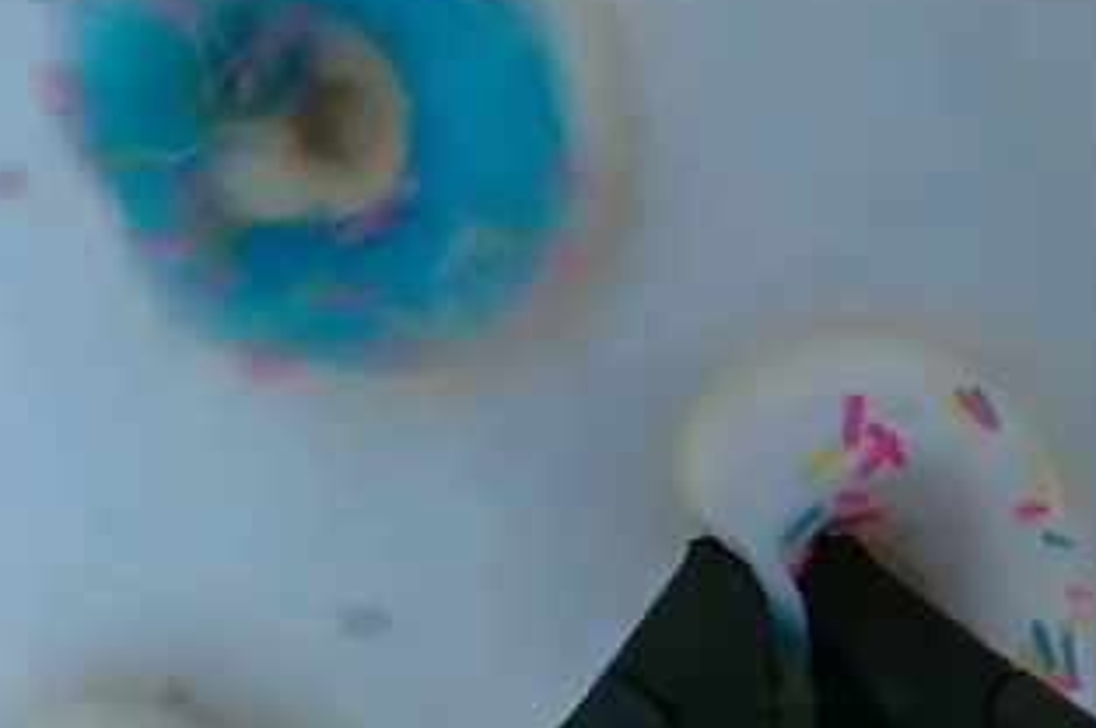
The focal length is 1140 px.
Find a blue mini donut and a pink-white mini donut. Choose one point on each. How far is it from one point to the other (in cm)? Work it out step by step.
Blue mini donut: at (327, 103), depth ~ 10.7 cm
Pink-white mini donut: at (929, 484), depth ~ 11.0 cm
Gap across the image ~ 6.8 cm
Depth gap = 11.0 - 10.7 = 0.3 cm
Total distance = sqrt(gap across the image**2 + depth gap**2) = sqrt(6.8**2 + 0.3**2) = 6.8 cm
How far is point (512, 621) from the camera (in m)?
0.12
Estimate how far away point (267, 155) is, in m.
0.11
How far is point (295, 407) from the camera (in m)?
0.12
